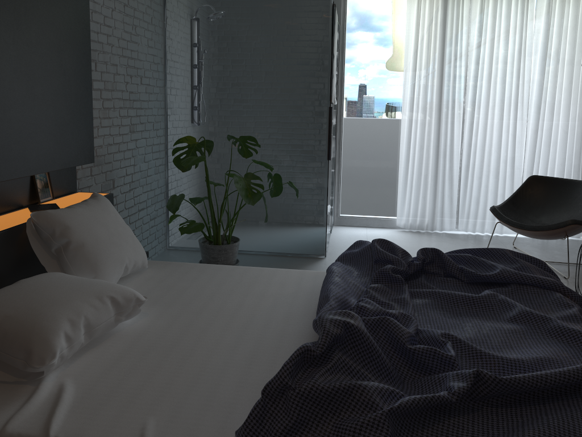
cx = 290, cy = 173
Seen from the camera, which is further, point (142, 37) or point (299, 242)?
point (299, 242)

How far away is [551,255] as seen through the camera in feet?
14.7

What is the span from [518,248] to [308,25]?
2.78 m

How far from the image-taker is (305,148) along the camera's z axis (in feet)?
13.7

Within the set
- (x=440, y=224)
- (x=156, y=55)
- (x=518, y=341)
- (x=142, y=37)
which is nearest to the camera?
(x=518, y=341)

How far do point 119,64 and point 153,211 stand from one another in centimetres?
126

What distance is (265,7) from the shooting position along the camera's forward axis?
4060mm

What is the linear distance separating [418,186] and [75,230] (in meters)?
3.78

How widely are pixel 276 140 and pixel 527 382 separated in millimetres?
3088

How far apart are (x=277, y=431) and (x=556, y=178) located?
4104 millimetres

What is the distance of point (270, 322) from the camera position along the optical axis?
6.36 ft

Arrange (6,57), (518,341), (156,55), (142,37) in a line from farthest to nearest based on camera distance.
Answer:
(156,55) > (142,37) > (6,57) > (518,341)

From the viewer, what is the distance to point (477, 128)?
5027 millimetres

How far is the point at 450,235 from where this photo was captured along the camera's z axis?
5088 millimetres

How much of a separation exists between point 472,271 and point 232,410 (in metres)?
1.17

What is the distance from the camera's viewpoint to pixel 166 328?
1875 millimetres

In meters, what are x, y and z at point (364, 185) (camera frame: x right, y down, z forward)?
(0.78, 0.12, 5.39)

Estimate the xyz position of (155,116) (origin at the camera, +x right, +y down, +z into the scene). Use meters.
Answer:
(-1.10, -0.46, 4.08)

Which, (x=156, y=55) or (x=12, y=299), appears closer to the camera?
(x=12, y=299)

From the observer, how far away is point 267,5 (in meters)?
4.06

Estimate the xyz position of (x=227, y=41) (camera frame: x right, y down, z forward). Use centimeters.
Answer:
(-52, -109, 414)

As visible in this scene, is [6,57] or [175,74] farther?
[175,74]

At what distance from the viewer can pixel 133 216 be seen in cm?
375
